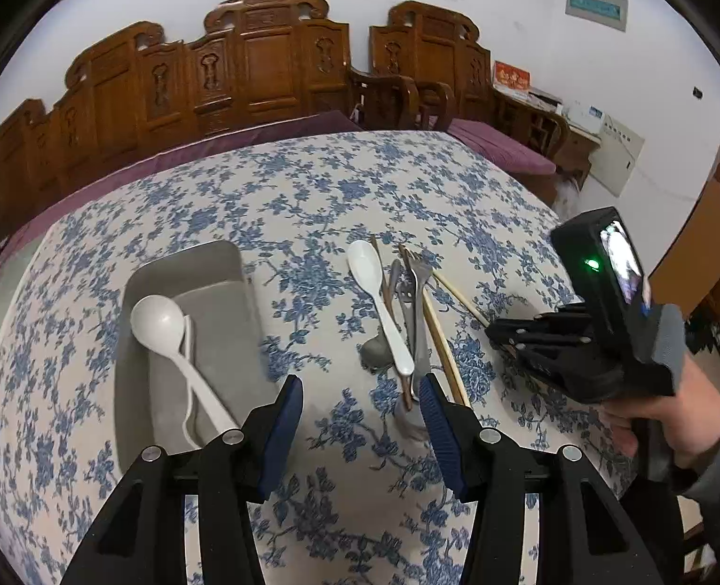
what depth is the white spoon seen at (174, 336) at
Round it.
About 22 cm.
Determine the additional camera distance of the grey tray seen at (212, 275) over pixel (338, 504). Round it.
About 11 cm.
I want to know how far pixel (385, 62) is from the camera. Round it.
About 102 cm.
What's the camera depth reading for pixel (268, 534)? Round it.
About 14 cm.
